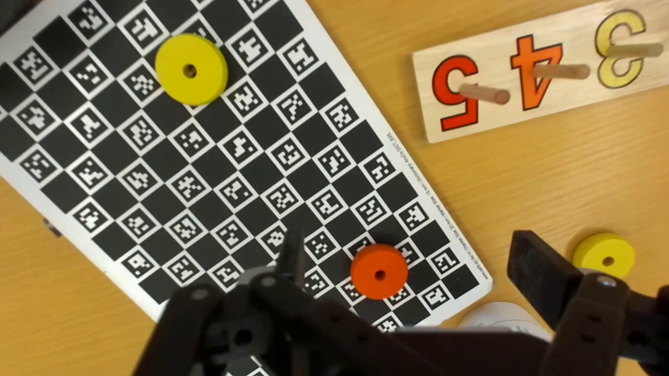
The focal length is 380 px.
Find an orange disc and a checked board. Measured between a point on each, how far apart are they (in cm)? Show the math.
Orange disc: pixel (379, 263), depth ≈ 24.2 cm
Checked board: pixel (245, 172), depth ≈ 23.1 cm
Difference across the image ≈ 10.0 cm
Depth difference = 24.2 - 23.1 = 1.1 cm
Straight-line distance = √(difference across the image² + depth difference²) = √(10.0² + 1.1²) = 10.1 cm
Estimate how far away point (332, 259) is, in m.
0.251
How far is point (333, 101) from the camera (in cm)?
22.2
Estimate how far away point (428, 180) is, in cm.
24.7
